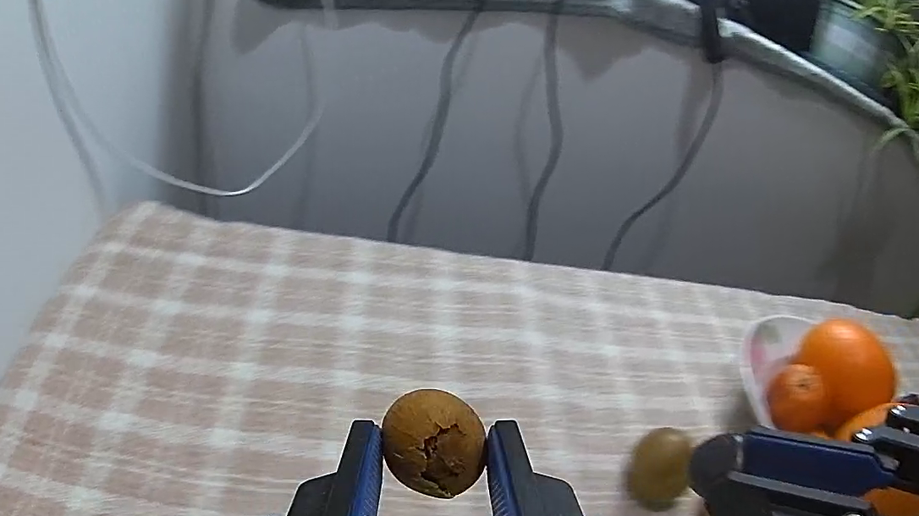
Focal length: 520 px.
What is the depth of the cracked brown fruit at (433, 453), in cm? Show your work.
True span ≈ 2.6 cm
Opposite edges: (433, 389), (433, 497)
Span in pixels = 497 − 389 = 108 px
Distance = focal length × true span ÷ span in pixels = 520 × 2.6 ÷ 108 = 12.5 cm
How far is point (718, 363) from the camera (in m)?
0.299
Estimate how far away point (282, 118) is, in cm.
45.0
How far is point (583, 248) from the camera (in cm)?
56.5
